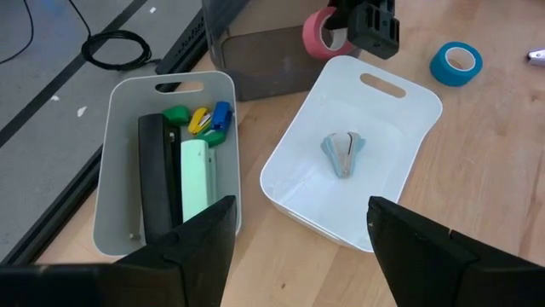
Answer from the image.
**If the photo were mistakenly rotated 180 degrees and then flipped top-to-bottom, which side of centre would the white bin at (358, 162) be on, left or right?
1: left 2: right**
1

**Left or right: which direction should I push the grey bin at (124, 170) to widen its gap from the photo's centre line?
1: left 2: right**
1

